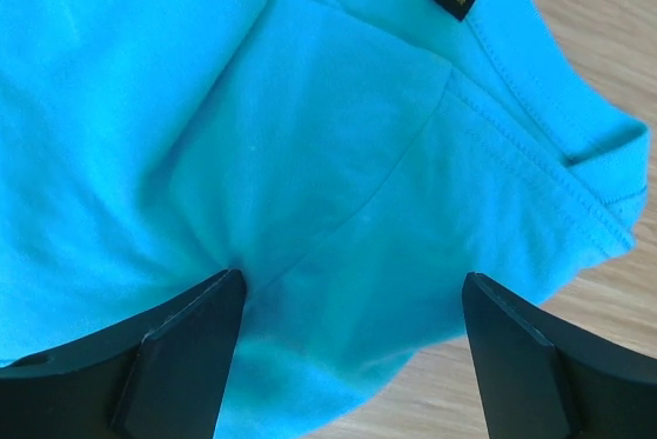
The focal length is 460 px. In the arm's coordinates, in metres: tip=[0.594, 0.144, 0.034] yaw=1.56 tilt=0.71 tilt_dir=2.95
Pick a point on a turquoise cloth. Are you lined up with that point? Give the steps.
Turquoise cloth: at (270, 111)
Where the gripper would land if lowered vertically: (348, 279)
Offset right in the image ≈ -0.024 m
Offset up in the image ≈ 0.053 m
Image right, in the arm's axes = (cos(yaw), sin(yaw)) = (cos(1.56), sin(1.56)) = (0.011, 1.000)
Image up, in the arm's axes = (-sin(yaw), cos(yaw)) = (-1.000, 0.011)
Move = offset right · image right + offset up · image up = -0.024 · (0.011, 1.000) + 0.053 · (-1.000, 0.011) = (-0.053, -0.023) m
Target = tip + move = (0.594, 0.144) + (-0.053, -0.023) = (0.541, 0.121) m
Length of the move = √((-0.053)² + (-0.023)²) = 0.058 m
Lined up (within 0.02 m)? 0.058 ≥ 0.02, so no
